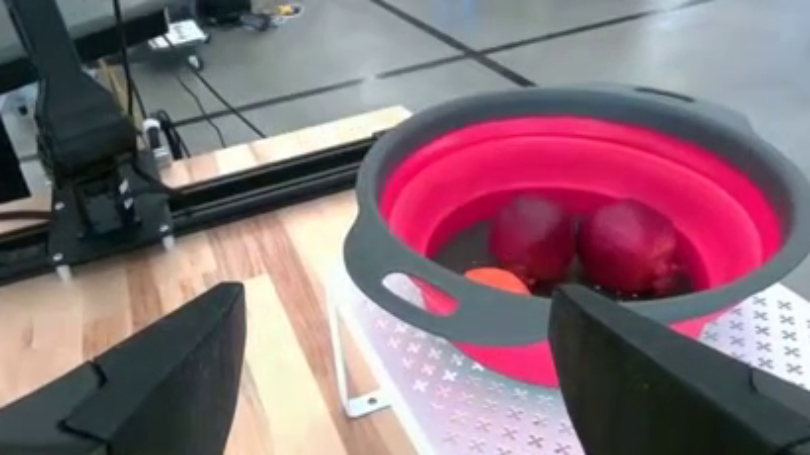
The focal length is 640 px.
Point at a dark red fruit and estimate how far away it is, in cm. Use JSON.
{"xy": [532, 226], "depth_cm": 34.7}
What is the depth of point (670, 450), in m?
0.07
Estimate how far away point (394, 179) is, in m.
0.35
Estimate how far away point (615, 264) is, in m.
0.34
